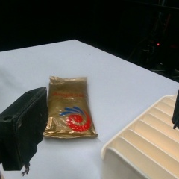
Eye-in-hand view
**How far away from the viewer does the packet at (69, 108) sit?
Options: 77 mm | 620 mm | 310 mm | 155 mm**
310 mm

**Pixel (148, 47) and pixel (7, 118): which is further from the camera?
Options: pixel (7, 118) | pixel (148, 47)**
pixel (148, 47)

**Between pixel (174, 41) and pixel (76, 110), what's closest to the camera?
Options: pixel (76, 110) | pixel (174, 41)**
pixel (76, 110)

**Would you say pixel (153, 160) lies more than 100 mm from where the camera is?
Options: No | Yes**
Yes

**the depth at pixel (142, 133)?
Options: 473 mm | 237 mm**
237 mm

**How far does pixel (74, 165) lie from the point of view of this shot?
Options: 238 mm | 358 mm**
238 mm

